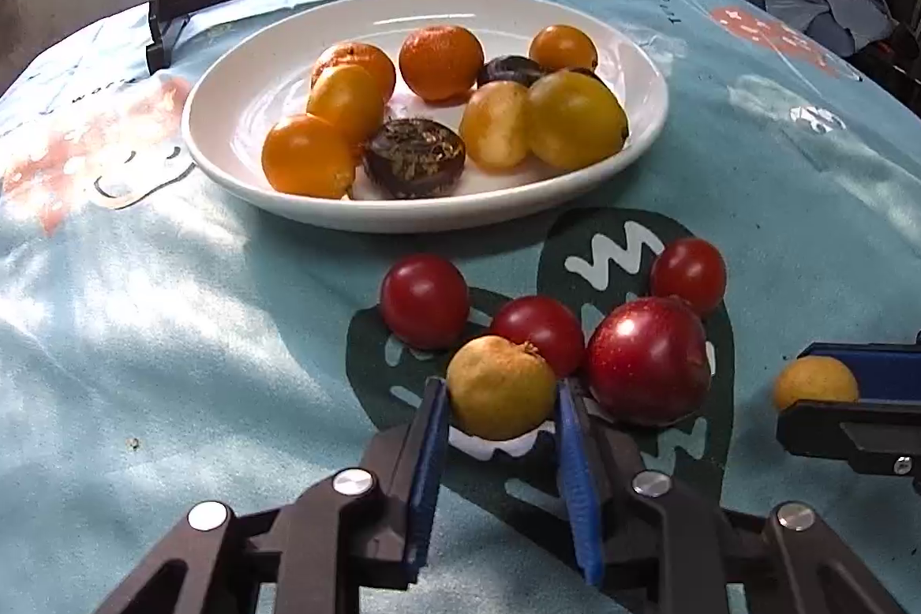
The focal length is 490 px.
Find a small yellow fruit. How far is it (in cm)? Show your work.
Position in the image: (499, 387)
Edge pixels: (447, 388), (555, 388)
Span in pixels = 555 - 447 = 108 px
True span ≈ 2.7 cm
Distance from the camera = focal length × true span / span in pixels = 490 × 2.7 / 108 = 12.2 cm
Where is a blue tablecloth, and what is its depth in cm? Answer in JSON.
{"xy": [104, 336], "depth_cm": 14.5}
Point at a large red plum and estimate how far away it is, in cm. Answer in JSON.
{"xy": [649, 360], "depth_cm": 12.8}
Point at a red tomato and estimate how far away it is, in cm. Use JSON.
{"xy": [540, 330], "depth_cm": 14.5}
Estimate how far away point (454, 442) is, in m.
0.139
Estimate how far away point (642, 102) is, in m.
0.233
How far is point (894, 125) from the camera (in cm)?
30.5
